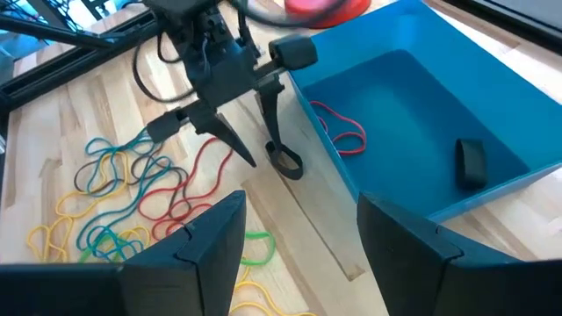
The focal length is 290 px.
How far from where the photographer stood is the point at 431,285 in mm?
65

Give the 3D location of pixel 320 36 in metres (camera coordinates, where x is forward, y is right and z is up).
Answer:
(0.357, 0.052, 0.150)

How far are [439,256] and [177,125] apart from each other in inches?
10.35

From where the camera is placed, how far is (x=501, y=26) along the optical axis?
381 mm

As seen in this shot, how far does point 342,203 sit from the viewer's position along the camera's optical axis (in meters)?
0.303

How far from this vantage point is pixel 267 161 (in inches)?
13.83

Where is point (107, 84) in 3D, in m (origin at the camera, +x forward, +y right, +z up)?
(0.517, -0.312, 0.131)

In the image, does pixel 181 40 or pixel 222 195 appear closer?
pixel 181 40

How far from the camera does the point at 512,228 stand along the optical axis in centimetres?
25.5

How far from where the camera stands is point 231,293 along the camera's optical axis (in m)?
0.086

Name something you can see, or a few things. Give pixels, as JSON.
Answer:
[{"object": "black band", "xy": [285, 158]}]

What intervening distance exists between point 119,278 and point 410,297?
0.070m

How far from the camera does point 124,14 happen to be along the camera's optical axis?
63.4 cm

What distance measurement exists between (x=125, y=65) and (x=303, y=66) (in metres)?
0.410

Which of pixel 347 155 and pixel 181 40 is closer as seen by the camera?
pixel 181 40

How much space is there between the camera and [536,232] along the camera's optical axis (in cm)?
24.9

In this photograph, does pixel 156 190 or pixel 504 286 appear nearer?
pixel 504 286

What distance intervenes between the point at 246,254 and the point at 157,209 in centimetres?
13.1
